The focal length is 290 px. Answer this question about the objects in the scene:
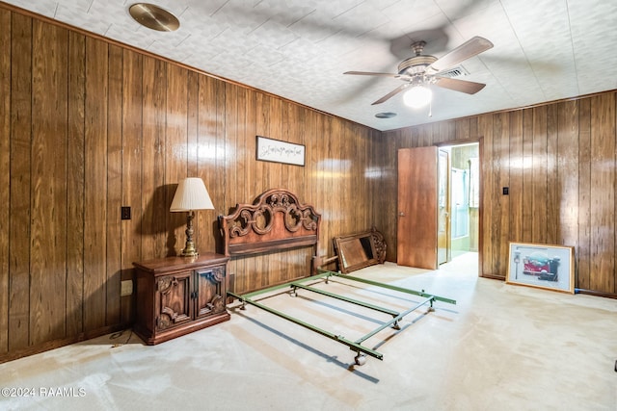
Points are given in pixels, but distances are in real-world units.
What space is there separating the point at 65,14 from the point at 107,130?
0.85 m

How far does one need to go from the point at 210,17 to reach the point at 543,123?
443 cm

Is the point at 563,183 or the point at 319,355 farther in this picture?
the point at 563,183

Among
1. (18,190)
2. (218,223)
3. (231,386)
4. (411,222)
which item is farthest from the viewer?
(411,222)

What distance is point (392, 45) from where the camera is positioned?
2.51m

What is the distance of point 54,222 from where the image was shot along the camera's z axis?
225 centimetres

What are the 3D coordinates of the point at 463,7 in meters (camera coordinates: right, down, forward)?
(1.07, -1.38, 2.00)

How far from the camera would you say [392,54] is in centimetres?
265

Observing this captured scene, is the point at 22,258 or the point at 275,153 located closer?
the point at 22,258

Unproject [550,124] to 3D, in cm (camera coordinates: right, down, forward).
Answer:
(334, -112, 396)

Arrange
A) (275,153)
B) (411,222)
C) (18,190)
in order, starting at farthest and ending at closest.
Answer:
(411,222) → (275,153) → (18,190)

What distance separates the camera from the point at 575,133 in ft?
12.5

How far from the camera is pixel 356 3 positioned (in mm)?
1986

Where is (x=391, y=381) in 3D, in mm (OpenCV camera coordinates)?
(534, 1131, 1843)

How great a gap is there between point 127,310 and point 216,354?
3.46 feet

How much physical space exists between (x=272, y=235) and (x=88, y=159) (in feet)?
6.72

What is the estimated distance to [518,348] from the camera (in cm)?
225

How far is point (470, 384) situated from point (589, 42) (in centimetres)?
290

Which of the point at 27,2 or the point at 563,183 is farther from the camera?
the point at 563,183

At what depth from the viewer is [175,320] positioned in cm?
244

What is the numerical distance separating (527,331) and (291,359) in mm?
2125

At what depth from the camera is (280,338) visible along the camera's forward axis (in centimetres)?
240

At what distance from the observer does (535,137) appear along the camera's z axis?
13.4 feet
